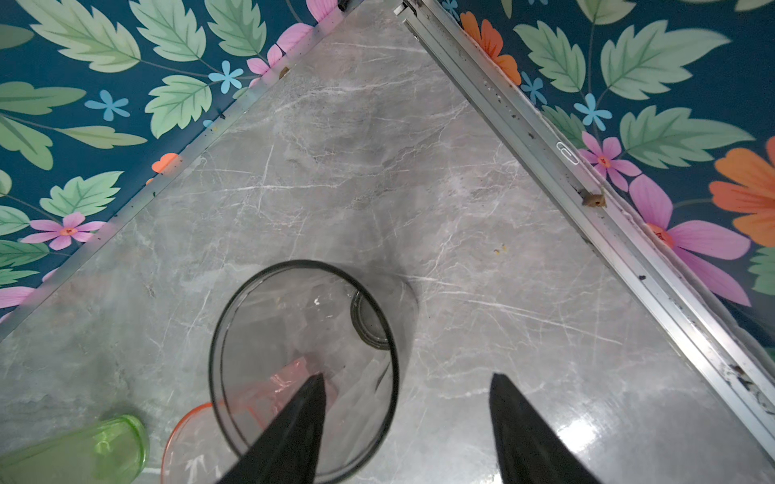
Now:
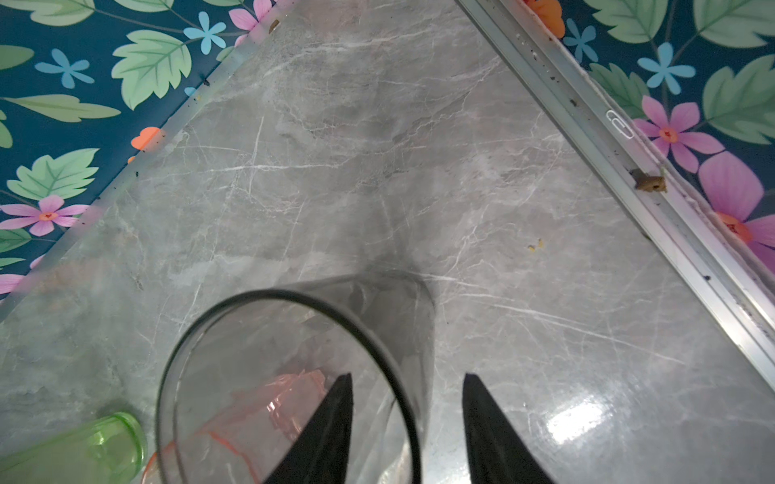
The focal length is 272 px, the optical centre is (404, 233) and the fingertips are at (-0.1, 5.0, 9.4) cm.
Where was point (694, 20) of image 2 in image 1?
[604, 79]
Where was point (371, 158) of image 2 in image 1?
[364, 179]
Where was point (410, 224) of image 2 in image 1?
[397, 234]
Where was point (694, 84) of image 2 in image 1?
[613, 124]
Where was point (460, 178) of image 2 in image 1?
[438, 195]
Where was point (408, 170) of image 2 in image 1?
[395, 189]
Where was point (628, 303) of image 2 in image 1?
[574, 295]
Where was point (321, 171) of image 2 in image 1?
[322, 190]
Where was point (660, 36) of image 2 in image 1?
[585, 88]
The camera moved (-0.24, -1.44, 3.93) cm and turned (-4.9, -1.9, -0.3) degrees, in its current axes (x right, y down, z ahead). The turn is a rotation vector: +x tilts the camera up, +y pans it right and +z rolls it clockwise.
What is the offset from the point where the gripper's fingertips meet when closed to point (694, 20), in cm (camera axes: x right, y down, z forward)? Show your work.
In image 1: (604, 79)
Lens distortion: small
Corrected for the turn = (604, 79) rotated by (4.9, 1.9, 0.3) degrees = (631, 43)
Disparity in x = 631 - 694 = -63 px
Pixels from centre = 631 - 404 = 227 px
Depth = (focal length * move right - pixels from centre * move ahead) / disparity = (272 * (-0.24) - 227 * 3.93) / (-63) = (-65.28 - 892.11) / (-63) = -957.39 / (-63) = 15.2 cm
Right of the camera: about 16.3 cm
Down from the camera: about -11.3 cm
From the fingertips = (right, down, depth) - fingertips = (16.3, -11.3, 15.2) - (-0.1, 5.0, 9.4) = (16.4, -16.3, 5.8) cm
Between the fingers? no
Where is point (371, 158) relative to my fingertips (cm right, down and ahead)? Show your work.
In image 1: (364, 179)
Lens distortion: small
Corrected for the turn = (364, 179) rotated by (4.9, 1.9, 0.3) degrees = (373, 154)
Disparity in y = 154 - 158 = -4 px, too small to triangulate
Depth by eye: about 21.7 cm
Right of the camera: about -2.7 cm
Down from the camera: about -5.6 cm
From the fingertips = (right, down, depth) - fingertips = (-2.7, -5.6, 21.7) - (-0.1, 5.0, 9.4) = (-2.6, -10.6, 12.3) cm
Between the fingers? no
